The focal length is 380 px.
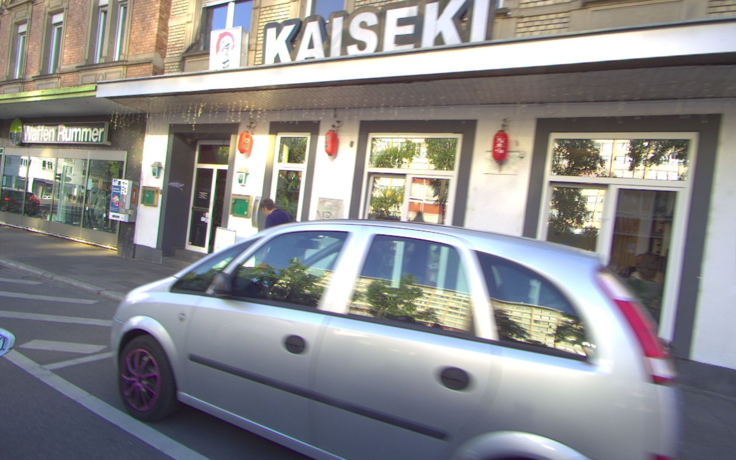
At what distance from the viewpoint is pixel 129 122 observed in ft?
32.7

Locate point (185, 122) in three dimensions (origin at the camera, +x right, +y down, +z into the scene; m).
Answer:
(-4.41, -2.71, 9.04)

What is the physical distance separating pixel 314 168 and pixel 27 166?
11342 mm

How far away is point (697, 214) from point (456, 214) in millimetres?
3071

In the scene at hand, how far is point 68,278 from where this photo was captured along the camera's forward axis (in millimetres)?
7004

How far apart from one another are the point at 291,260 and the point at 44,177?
1718cm

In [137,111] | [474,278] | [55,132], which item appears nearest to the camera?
[474,278]

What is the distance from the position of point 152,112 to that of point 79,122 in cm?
359

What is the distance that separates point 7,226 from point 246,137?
10938mm

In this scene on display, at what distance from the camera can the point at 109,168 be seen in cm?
1802

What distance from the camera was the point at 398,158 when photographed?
38.0 ft

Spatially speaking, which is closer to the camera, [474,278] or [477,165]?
[474,278]

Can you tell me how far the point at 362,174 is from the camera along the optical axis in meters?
6.96

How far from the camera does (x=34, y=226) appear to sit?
11.9 metres

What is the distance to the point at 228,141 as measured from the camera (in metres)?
9.36

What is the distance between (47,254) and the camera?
30.4 feet

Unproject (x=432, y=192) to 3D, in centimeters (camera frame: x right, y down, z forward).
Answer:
(200, -147, 1202)

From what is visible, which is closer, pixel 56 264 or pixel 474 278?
pixel 474 278

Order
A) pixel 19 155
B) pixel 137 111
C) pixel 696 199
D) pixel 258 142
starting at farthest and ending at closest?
pixel 19 155
pixel 137 111
pixel 258 142
pixel 696 199

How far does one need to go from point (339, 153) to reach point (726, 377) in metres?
6.46

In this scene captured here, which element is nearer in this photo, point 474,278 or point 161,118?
point 474,278

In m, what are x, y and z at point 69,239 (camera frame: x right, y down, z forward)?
(-8.89, -0.04, 11.22)

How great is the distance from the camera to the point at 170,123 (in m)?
9.45
